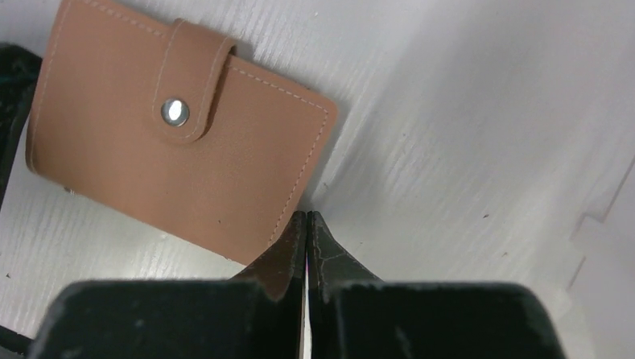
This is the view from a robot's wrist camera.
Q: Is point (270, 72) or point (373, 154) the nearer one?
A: point (270, 72)
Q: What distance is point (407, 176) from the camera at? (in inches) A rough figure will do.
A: 6 inches
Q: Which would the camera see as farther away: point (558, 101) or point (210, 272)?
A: point (210, 272)
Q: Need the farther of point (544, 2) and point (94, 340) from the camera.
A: point (544, 2)
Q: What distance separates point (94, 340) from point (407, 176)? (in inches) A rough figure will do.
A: 5 inches
